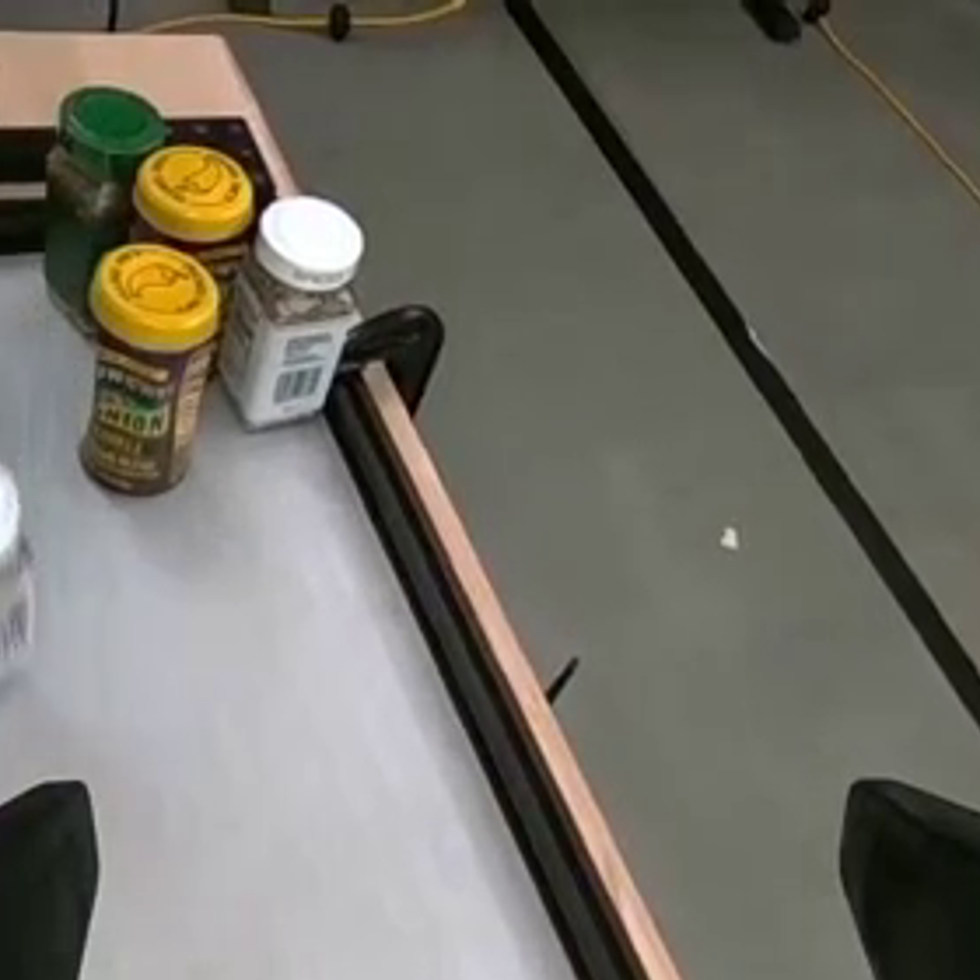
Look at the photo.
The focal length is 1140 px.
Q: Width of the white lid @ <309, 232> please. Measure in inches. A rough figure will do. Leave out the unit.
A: 2
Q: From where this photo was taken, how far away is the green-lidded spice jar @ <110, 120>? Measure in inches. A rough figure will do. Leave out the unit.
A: 20
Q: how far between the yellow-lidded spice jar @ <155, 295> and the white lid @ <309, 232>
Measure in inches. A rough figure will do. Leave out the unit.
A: 3
